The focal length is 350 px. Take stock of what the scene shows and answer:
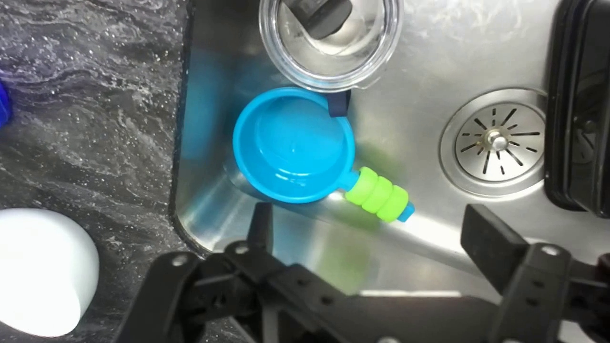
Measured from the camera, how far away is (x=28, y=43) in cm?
23.3

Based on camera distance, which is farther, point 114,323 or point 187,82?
point 114,323

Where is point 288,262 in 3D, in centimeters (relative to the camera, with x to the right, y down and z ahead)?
(-1.5, 8.2, 32.0)

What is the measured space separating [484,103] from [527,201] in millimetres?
121

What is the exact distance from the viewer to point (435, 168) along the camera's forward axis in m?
0.370

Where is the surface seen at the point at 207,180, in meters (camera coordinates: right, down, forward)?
(-0.093, 0.007, 0.332)

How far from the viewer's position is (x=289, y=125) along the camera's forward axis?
37.0 cm

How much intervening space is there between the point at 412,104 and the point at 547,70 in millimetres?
116

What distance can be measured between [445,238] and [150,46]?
0.357m

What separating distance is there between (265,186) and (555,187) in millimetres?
287

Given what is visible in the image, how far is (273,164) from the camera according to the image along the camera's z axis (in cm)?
38.7

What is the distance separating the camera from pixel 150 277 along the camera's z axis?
9.9cm

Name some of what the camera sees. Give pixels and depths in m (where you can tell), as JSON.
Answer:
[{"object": "blue pan", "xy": [295, 147], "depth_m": 0.380}, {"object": "drain", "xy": [498, 140], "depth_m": 0.350}, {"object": "sink", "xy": [410, 257], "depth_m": 0.399}, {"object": "clear lid", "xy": [333, 62]}]

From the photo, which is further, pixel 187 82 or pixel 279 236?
pixel 279 236

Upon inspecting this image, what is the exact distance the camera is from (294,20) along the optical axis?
0.755ft

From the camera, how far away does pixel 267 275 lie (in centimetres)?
9.4

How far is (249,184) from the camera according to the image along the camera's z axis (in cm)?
37.6

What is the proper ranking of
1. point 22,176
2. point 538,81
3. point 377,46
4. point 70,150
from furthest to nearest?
point 538,81, point 22,176, point 70,150, point 377,46
